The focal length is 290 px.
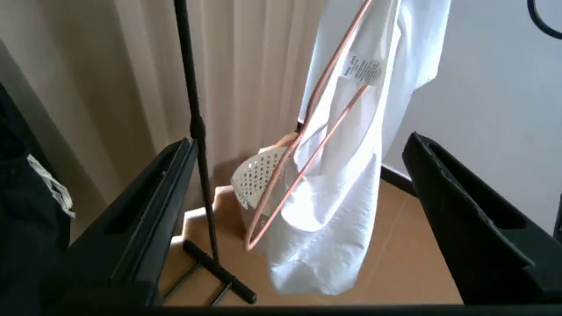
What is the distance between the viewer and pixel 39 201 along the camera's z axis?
0.361 m

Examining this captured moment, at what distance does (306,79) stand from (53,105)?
1003mm

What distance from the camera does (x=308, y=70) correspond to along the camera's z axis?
1310mm

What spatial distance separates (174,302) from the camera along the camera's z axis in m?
1.096

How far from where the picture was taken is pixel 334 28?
3.647ft

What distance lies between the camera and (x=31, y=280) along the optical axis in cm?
31.6

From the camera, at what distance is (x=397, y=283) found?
1185 millimetres

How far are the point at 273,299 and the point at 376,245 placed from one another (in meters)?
0.525

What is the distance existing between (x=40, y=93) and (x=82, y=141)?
15.2 centimetres

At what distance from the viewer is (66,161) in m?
0.655

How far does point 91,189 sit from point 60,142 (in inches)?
7.06

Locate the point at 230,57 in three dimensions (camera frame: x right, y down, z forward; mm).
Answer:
(-155, -329, 930)

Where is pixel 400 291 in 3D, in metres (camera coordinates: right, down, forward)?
(0.504, 0.550, 1.163)

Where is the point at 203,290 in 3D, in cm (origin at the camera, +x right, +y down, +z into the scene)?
(-30.2, 53.6, 114.5)

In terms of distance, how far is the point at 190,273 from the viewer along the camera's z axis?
3.833ft

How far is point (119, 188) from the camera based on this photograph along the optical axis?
85.0 centimetres
